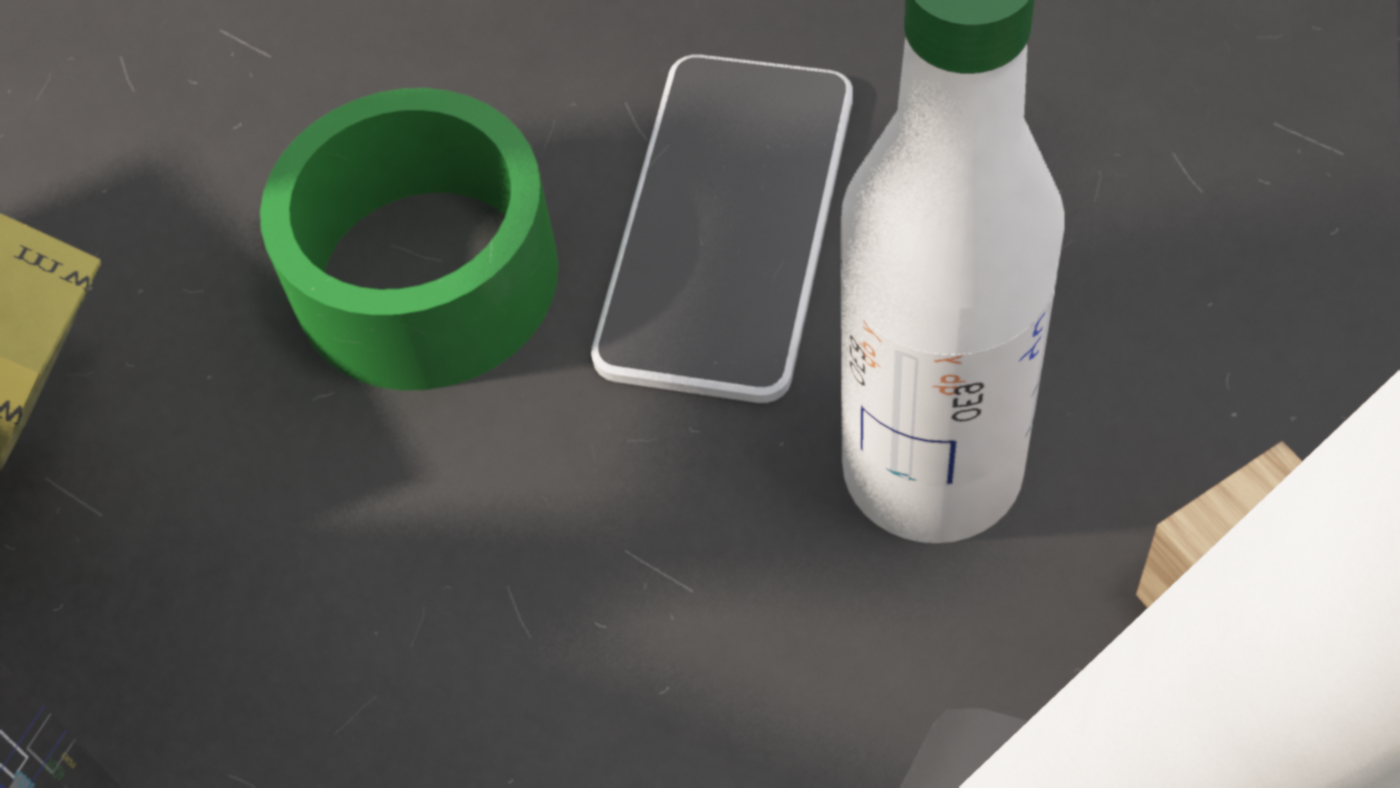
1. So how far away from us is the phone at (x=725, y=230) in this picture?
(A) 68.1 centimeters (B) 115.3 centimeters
A
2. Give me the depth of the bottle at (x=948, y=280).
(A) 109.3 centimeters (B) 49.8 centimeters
B
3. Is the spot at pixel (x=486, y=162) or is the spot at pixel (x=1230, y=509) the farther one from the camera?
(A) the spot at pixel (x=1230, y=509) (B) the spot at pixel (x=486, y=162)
B
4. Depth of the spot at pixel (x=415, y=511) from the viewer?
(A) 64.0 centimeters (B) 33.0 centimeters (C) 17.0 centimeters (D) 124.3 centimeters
A
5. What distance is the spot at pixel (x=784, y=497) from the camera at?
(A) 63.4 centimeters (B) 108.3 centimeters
A
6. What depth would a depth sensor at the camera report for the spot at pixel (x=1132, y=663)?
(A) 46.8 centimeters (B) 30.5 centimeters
B
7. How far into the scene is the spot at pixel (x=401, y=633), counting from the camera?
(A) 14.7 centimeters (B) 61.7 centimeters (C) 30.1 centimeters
B
